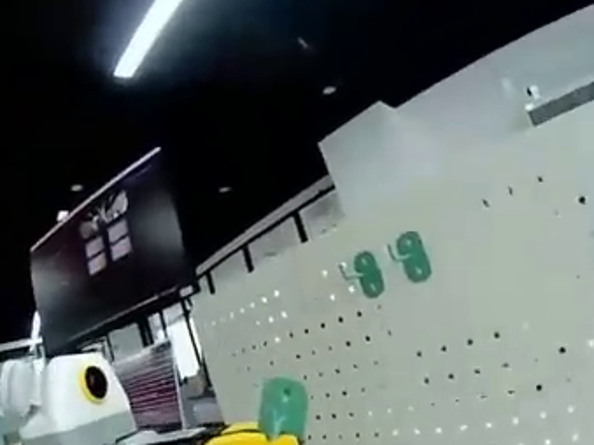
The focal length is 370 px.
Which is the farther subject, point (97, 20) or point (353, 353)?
point (97, 20)

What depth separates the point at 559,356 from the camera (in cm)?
22.0

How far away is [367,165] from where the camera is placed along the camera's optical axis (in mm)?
3050

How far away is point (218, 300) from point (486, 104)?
8.949 ft

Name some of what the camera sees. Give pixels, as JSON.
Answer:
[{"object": "hook", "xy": [281, 409]}]

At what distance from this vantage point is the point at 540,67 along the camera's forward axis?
2.171 metres

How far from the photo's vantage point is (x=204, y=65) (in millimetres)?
2376

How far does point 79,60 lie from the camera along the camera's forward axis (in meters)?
1.867

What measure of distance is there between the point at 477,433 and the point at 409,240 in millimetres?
186

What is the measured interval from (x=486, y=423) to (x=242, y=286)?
33.6cm

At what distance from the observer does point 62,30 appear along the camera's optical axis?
162.2cm

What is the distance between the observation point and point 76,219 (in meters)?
0.871

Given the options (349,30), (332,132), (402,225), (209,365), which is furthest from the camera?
(332,132)

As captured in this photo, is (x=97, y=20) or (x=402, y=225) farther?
(x=97, y=20)

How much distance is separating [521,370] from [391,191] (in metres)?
2.738

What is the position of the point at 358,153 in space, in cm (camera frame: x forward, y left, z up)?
(311.4, -51.8, 60.2)

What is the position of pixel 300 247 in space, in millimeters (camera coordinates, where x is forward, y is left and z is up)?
(406, -4, -28)

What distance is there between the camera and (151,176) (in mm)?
797
